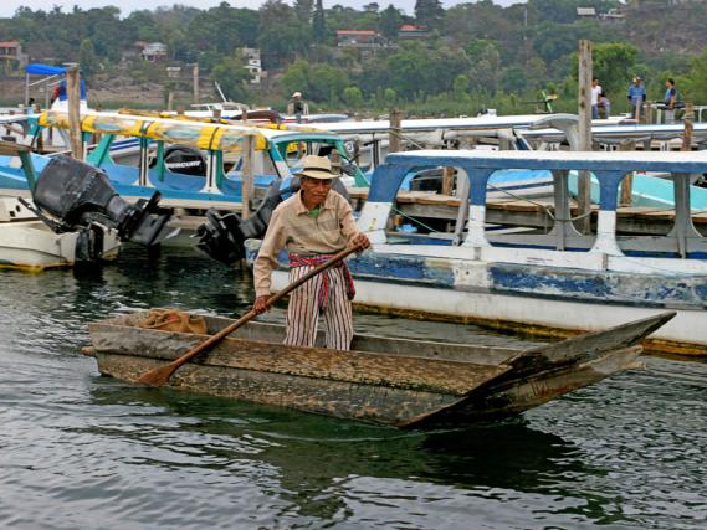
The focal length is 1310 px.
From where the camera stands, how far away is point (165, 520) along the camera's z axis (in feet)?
28.9

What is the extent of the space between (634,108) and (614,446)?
24711 millimetres

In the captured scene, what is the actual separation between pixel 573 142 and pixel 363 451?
29.8ft

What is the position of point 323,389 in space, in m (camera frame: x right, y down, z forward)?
(-0.24, 0.99, 10.44)

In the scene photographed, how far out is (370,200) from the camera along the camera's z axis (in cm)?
1502

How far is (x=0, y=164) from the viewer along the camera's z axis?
77.4 ft

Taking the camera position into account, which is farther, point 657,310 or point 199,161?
point 199,161

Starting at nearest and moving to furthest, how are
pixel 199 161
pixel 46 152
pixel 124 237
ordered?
pixel 124 237
pixel 199 161
pixel 46 152

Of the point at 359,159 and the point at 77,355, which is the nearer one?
the point at 77,355

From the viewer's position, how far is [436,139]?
2027cm

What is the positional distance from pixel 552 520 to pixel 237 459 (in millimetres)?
2523

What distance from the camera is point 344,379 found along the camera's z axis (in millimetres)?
10322

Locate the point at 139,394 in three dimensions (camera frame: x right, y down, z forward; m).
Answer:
(-1.87, 1.13, 11.50)

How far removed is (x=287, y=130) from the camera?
2158 cm

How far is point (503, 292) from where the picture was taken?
46.6ft

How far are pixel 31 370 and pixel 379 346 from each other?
3.57m

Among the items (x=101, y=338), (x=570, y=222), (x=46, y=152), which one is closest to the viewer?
(x=101, y=338)

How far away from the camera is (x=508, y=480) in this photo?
31.3 feet

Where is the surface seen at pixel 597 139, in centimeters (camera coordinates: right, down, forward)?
(476, -245, 2554)

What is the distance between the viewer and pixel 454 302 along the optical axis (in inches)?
577

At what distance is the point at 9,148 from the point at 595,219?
8.91 m

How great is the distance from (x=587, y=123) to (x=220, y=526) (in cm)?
1002

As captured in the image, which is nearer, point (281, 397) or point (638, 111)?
point (281, 397)
